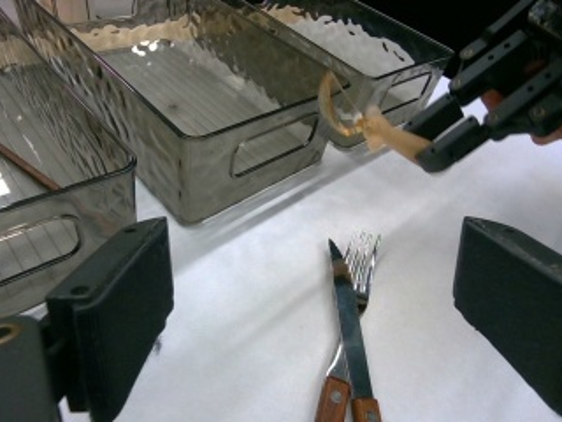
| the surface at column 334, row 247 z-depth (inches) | 11 |
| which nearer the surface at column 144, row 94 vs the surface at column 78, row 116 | surface at column 78, row 116 |
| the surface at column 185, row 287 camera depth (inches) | 9 |
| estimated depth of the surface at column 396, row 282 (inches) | 11 |
